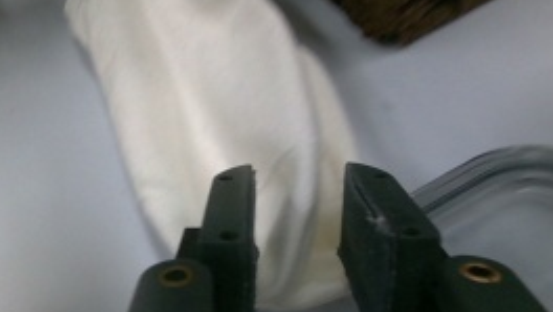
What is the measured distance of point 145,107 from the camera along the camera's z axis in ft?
0.55

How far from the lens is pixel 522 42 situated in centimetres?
16.4

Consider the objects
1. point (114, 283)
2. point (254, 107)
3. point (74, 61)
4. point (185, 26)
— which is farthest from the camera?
point (74, 61)

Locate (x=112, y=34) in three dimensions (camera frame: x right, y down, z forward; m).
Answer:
(-0.067, -0.049, 0.185)

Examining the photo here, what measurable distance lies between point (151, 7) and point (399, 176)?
0.364ft

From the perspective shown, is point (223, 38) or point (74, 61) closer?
point (223, 38)

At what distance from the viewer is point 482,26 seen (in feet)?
0.56

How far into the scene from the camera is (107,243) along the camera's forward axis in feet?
0.49

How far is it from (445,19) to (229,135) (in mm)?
99

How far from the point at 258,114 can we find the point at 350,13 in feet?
0.26

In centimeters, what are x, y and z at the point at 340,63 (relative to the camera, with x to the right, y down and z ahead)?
(2.4, -3.5, 17.4)

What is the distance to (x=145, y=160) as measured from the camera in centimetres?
15.5

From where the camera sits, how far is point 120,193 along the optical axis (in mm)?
159

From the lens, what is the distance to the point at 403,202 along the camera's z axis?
8.2 centimetres

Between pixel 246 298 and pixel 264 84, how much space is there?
63 mm

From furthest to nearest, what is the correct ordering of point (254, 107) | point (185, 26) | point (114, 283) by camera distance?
point (185, 26), point (114, 283), point (254, 107)

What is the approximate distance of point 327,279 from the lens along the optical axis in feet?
0.32

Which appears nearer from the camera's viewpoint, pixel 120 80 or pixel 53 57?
pixel 120 80

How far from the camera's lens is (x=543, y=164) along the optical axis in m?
0.13

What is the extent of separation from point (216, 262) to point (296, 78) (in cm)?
5.5

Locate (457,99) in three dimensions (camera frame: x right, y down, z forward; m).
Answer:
(0.061, -0.019, 0.156)

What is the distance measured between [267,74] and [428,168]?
0.200ft

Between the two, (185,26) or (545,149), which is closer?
(545,149)
